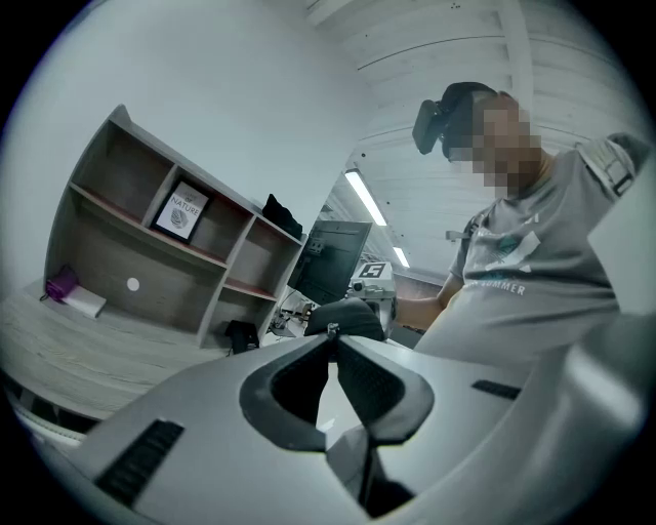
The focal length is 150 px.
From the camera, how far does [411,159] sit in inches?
62.42

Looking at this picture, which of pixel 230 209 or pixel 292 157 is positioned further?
pixel 292 157

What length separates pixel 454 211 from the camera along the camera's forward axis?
1964 mm

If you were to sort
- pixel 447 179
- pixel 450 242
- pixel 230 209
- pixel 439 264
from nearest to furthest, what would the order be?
pixel 230 209 < pixel 447 179 < pixel 450 242 < pixel 439 264

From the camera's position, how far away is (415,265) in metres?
4.311

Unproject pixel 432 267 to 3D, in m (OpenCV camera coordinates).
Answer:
(2.886, 0.107, 3.931)

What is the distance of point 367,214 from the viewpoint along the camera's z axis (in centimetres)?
299.2

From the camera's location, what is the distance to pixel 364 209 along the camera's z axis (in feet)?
9.459

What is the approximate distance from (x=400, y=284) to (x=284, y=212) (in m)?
4.671

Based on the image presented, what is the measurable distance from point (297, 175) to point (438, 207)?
2.328m

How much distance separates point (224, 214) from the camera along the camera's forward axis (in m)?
0.551

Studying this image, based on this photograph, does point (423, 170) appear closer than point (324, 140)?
No

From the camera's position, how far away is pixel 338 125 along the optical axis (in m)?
0.867

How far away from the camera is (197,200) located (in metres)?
0.450

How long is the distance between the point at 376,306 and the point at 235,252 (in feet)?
1.693

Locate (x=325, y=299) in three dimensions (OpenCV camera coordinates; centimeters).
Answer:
(-3.9, 27.4, 112.8)

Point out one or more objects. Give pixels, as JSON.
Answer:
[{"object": "case", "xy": [353, 314]}]

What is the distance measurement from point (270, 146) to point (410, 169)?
1.888m
